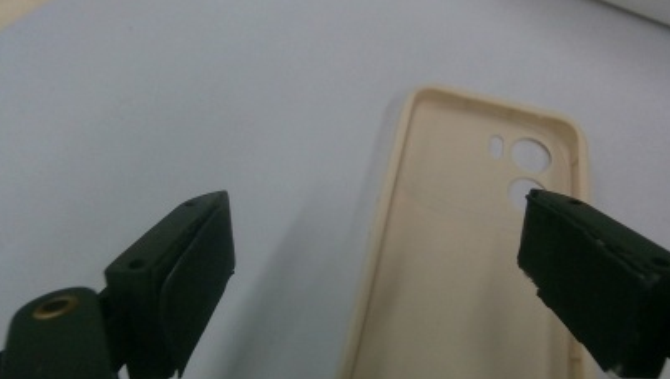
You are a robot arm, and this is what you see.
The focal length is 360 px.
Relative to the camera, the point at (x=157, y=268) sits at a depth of 6.4 cm.
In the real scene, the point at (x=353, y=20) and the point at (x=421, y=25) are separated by 3.7 cm, point to point.
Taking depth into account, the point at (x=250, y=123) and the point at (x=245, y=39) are 5.3 cm apart.
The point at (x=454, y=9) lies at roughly 20.1 cm from the camera.
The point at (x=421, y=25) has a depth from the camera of 19.4 cm.
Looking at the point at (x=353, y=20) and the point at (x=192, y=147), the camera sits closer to the point at (x=192, y=147).
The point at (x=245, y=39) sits 18.5 cm from the camera.
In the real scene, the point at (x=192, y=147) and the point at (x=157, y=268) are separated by 10.4 cm, point to point.
